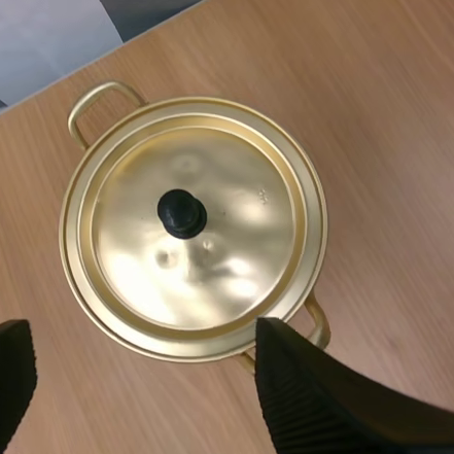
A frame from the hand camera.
Tell me the width of the black knob in the real world. Use a full sentence. -> The black knob has a width of 3.1 cm.
Give me the range from the camera to the black knob. Use a full sentence. -> The distance between the lens and the black knob is 22.7 cm.
